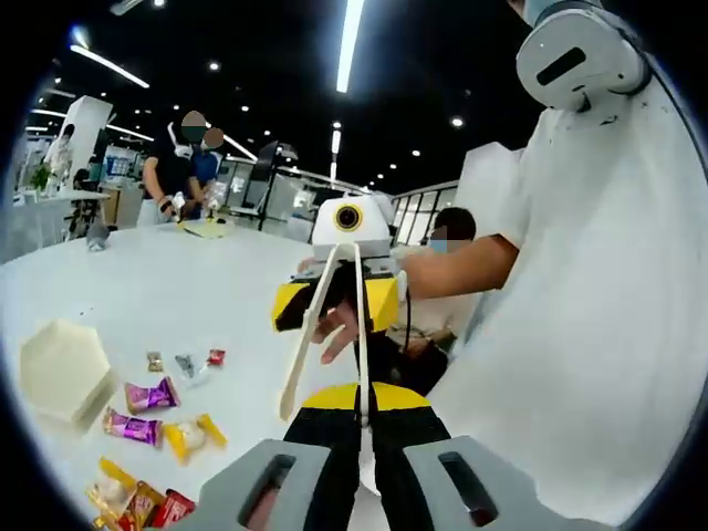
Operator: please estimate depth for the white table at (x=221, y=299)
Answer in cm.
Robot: Approximately 54 cm.
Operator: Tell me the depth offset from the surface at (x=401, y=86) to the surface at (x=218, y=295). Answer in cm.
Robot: Approximately -163 cm.
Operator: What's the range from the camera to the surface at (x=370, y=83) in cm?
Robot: Approximately 227 cm.
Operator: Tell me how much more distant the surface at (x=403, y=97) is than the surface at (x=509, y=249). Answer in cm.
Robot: Approximately 206 cm.
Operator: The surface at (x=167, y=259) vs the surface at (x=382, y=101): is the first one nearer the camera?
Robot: Yes.
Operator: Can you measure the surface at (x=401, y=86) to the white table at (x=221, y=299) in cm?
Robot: Approximately 302 cm.
